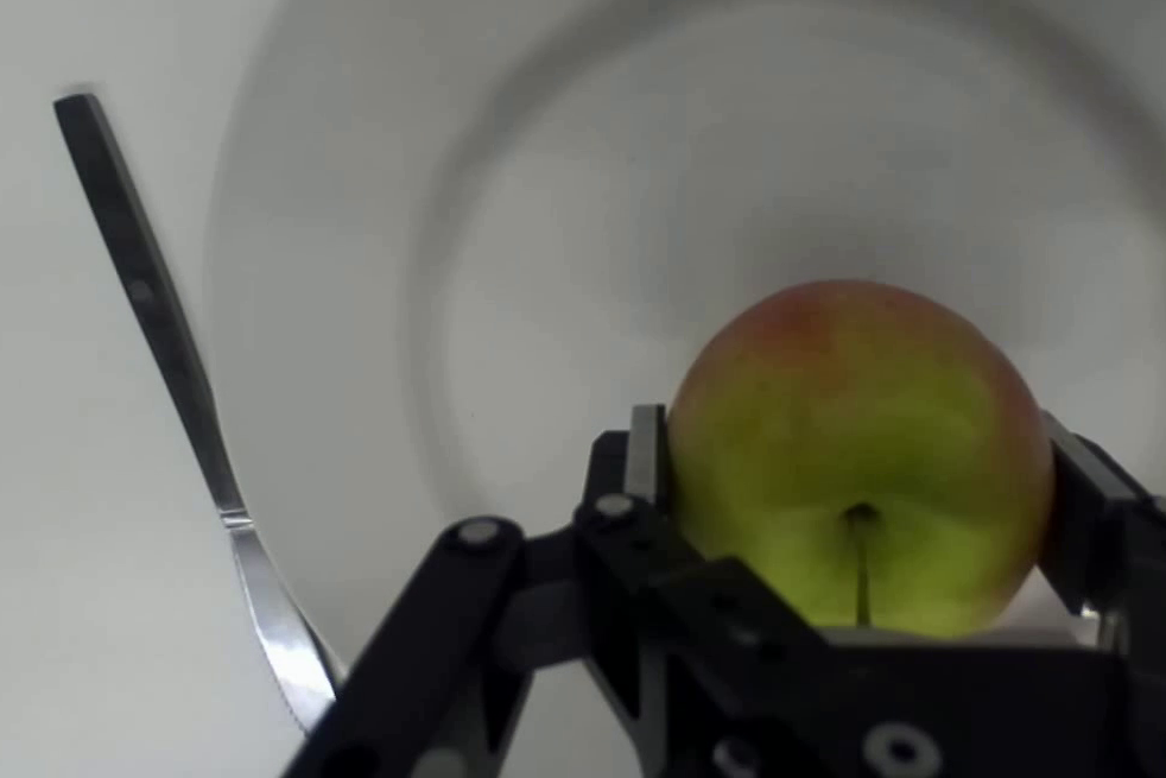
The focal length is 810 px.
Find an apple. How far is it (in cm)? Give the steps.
Position in the image: (857, 431)
Opposite edges: (702, 351), (1033, 565)
Apparent size = √((1033 − 702)² + (565 − 351)²) = 394 px
True size ≈ 6.7 cm
Distance = focal length × true size ÷ apparent size = 810 × 6.7 ÷ 394 = 13.8 cm
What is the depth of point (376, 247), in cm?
18.1
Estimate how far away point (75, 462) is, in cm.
22.3
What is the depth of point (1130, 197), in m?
0.17
